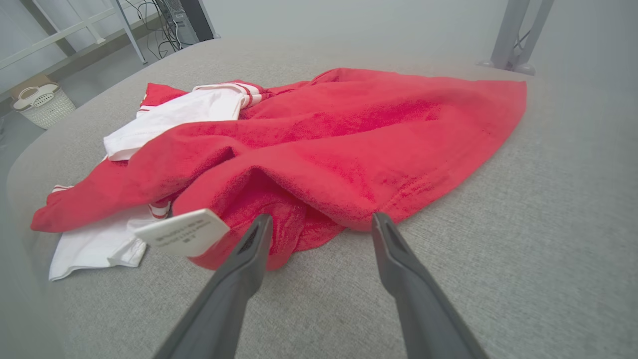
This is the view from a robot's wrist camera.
farther target (the surface at (537, 216), the surface at (48, 318)): surface at (48, 318)
distance the surface at (537, 216) to the surface at (407, 33) (cm): 59.2
the surface at (121, 46) depth (cm): 184.6
which nearer the surface at (564, 13) vs the surface at (43, 172): surface at (43, 172)
3D distance between the surface at (48, 318) and the surface at (564, 13) (cm): 81.6
